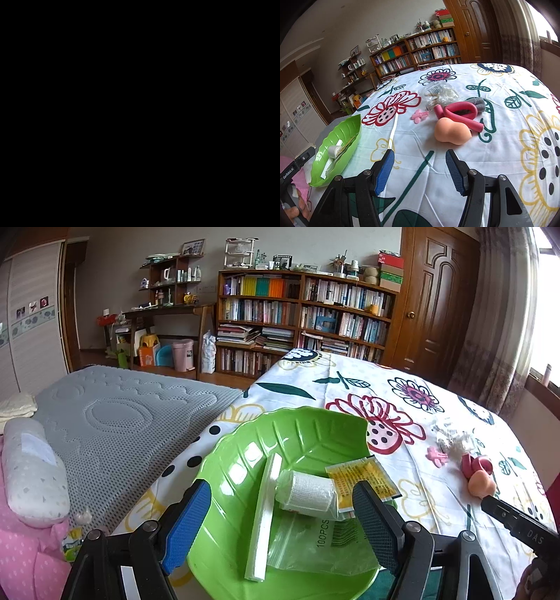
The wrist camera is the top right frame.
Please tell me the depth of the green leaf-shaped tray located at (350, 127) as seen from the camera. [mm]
285 mm or so.

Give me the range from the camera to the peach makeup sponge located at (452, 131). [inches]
Estimated at 5.9 in.

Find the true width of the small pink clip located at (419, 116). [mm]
Somewhere near 33 mm.

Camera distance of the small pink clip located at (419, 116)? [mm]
Approximately 239 mm.

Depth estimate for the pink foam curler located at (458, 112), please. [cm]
The pink foam curler located at (458, 112) sits about 18.2 cm away.

